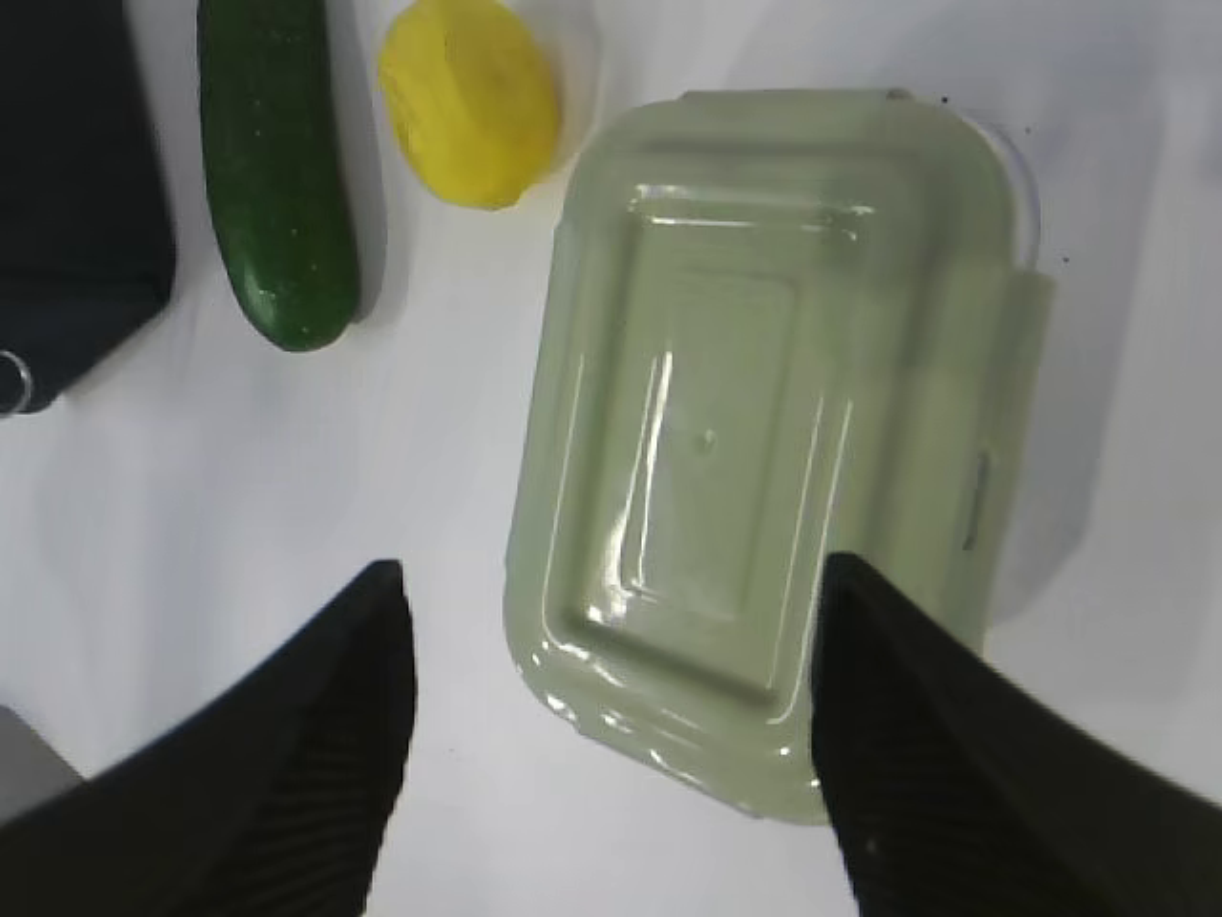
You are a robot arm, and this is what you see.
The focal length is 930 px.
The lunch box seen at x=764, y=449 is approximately 0.109 m in width.
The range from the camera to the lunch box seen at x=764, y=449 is 0.192 m.
